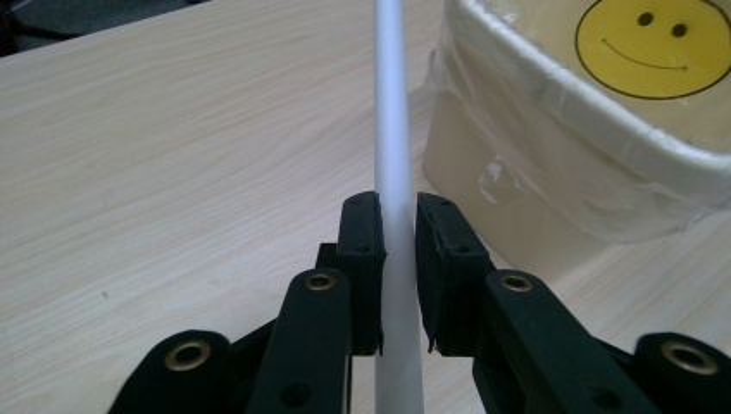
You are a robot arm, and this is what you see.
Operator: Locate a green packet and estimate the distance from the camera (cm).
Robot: Not in the image
Operator: The spot at pixel (262, 385) and the stick: which is further from the camera?
Robot: The stick
Operator: The spot at pixel (16, 264) is how far from the spot at pixel (418, 287), in cm?
Robot: About 29.8 centimetres
